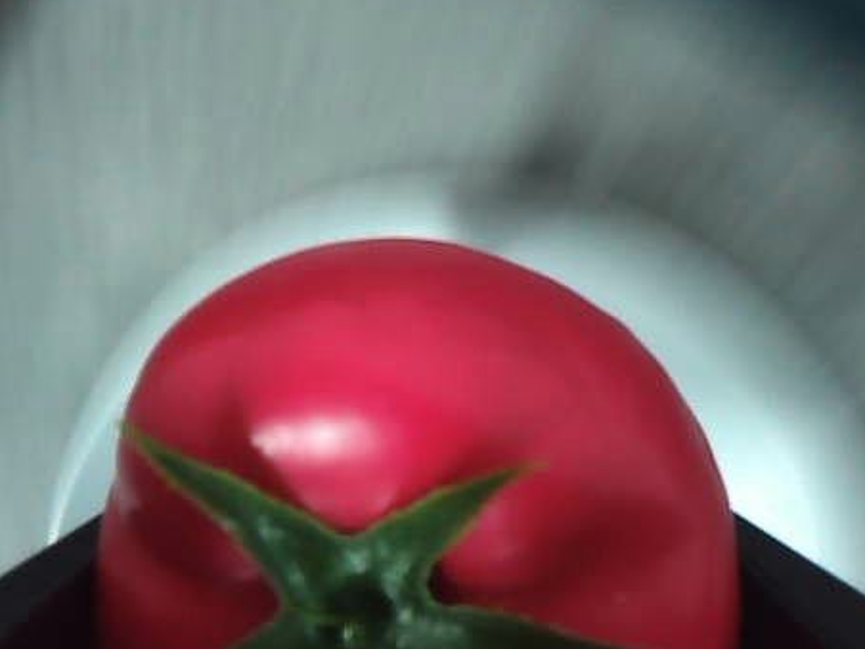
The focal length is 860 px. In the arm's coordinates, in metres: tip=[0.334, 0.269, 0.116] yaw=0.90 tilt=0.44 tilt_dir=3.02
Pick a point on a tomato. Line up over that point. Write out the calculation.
Tomato: at (416, 489)
Where the gripper would land: (418, 520)
Error right in the picture ≈ 0.011 m
Error up in the picture ≈ 0.015 m
Picture right, in the arm's axes = (cos(yaw), sin(yaw)) = (cos(0.90), sin(0.90)) = (0.622, 0.783)
Picture up, in the arm's axes = (-sin(yaw), cos(yaw)) = (-0.783, 0.622)
Move = error right × picture right + error up × picture up = 0.011 × (0.622, 0.783) + 0.015 × (-0.783, 0.622) = (-0.005, 0.018) m
Goal = tip + move = (0.334, 0.269) + (-0.005, 0.018) = (0.329, 0.287) m
Length of the move = √((-0.005)² + 0.018²) = 0.019 m
Lined up before the move (within 0.02 m)? 0.019 < 0.02, so yes
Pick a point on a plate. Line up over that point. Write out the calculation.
Plate: at (820, 410)
Where the gripper would land: (418, 520)
Error right in the picture ≈ 0.070 m
Error up in the picture ≈ 0.011 m
Picture right, in the arm's axes = (cos(yaw), sin(yaw)) = (cos(0.90), sin(0.90)) = (0.622, 0.783)
Picture up, in the arm's axes = (-sin(yaw), cos(yaw)) = (-0.783, 0.622)
Move = error right × picture right + error up × picture up = 0.070 × (0.622, 0.783) + 0.011 × (-0.783, 0.622) = (0.035, 0.062) m
Goal = tip + move = (0.334, 0.269) + (0.035, 0.062) = (0.369, 0.331) m
Length of the move = √(0.035² + 0.062²) = 0.071 m
Lined up before the move (within 0.02 m)? 0.071 ≥ 0.02, so no
